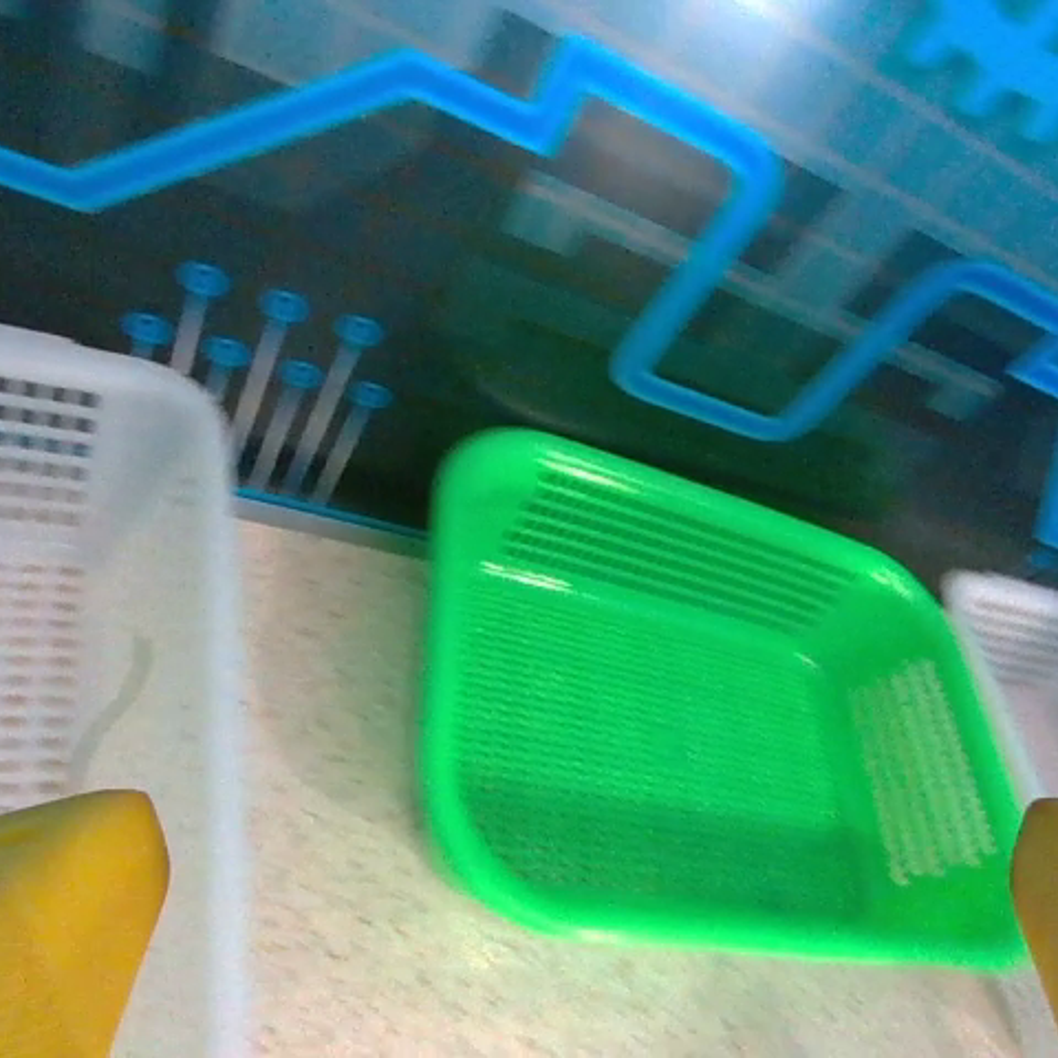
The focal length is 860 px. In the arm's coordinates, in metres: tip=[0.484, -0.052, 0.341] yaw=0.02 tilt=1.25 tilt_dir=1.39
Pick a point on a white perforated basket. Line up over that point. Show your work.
White perforated basket: pixel (56, 600)
Where the gripper would land: below the picture
Error right in the picture ≈ -0.099 m
Error up in the picture ≈ 0.199 m
Picture right, in the arm's axes = (cos(yaw), sin(yaw)) = (cos(0.02), sin(0.02)) = (1.000, 0.020)
Picture up, in the arm's axes = (-sin(yaw), cos(yaw)) = (-0.020, 1.000)
Move = error right × picture right + error up × picture up = -0.099 × (1.000, 0.020) + 0.199 × (-0.020, 1.000) = (-0.103, 0.197) m
New position = tip + move = (0.484, -0.052) + (-0.103, 0.197) = (0.381, 0.145) m
Distance to move = √((-0.103)² + 0.197²) = 0.222 m
Lined up before the move (within 0.02 m)? 0.222 ≥ 0.02, so no
